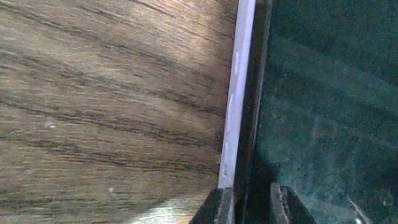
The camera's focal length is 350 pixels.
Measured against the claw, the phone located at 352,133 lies right.
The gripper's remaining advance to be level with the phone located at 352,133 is 2.1 centimetres.
